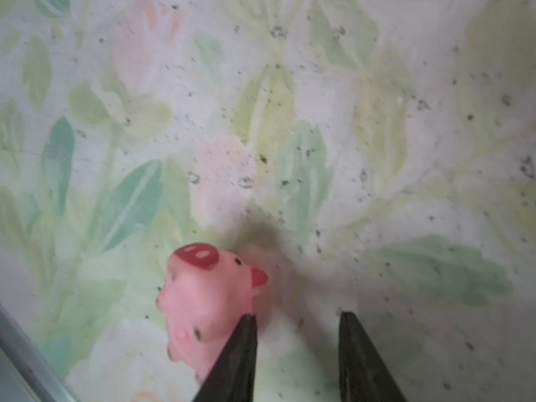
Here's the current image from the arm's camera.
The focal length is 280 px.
alignment offset from the tool axis to the loose pig located at (207, 304): Left by 2.7cm and up by 1.2cm
